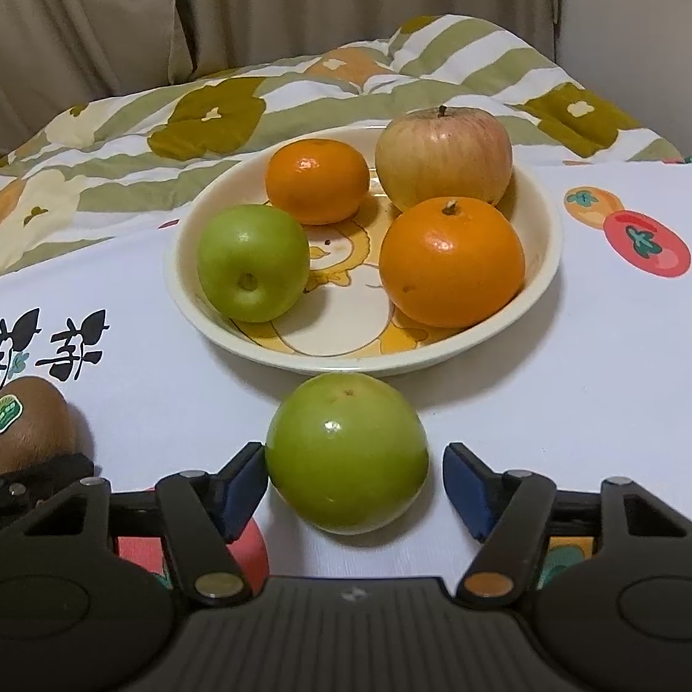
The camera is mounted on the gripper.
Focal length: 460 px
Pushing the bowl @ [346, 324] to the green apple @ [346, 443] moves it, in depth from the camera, closer
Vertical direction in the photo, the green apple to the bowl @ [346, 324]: up.
